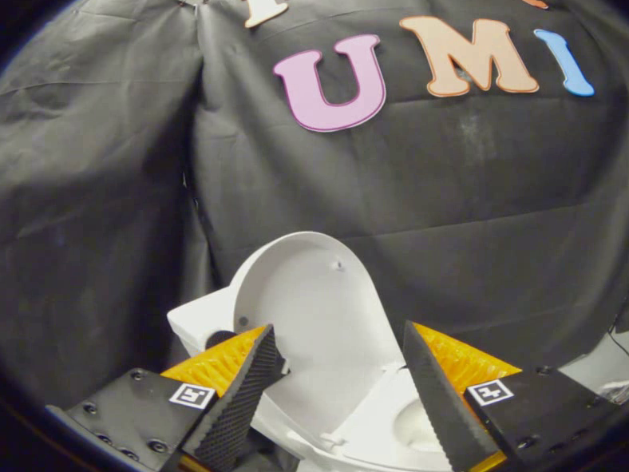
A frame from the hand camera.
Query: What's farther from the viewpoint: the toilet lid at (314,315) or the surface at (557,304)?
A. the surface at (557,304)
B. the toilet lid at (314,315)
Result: A.
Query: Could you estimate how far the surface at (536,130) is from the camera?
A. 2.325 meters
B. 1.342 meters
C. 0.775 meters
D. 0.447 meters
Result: D.
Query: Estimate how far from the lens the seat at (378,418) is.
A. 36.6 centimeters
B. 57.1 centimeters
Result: A.
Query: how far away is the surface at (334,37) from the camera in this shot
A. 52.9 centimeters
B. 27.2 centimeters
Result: A.
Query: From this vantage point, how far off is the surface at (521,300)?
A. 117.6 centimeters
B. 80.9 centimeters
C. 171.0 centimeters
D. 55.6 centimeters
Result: D.
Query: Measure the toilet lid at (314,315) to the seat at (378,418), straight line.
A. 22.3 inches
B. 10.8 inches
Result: B.
